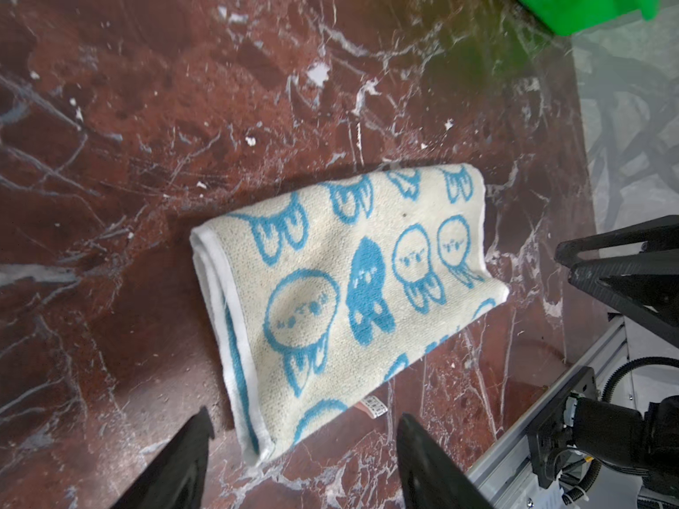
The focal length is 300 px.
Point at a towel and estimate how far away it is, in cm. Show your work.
Pixel: (343, 273)
Opposite edges: (328, 182), (379, 385)
Apparent size = sqrt((379 - 328)^2 + (385 - 182)^2) = 209 px
Real size: about 12.4 cm
Distance from the camera = focal length * real size / apparent size = 300 * 12.4 / 209 = 17.8 cm
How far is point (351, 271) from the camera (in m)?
0.192
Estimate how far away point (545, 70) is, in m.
0.434
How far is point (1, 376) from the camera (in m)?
0.121
